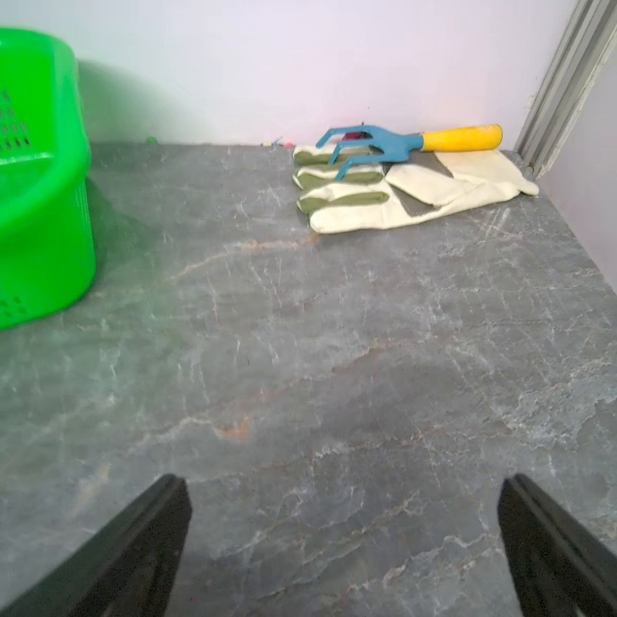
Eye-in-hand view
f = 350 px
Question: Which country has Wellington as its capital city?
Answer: Wellington is the capital of New Zealand.

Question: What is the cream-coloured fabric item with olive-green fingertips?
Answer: It is a work or gardening glove.

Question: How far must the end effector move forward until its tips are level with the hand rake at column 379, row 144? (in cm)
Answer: 32.8 cm

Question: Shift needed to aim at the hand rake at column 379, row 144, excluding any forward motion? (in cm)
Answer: 4.1 cm to the right / 6.5 cm up

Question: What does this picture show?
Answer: A small gardening tool rests on a glove against a white wall, with a bright green plastic basket to the left and two dark gripper fingers at the bottom, all on a grey marbled surface.

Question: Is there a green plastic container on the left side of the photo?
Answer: Yes, there is.

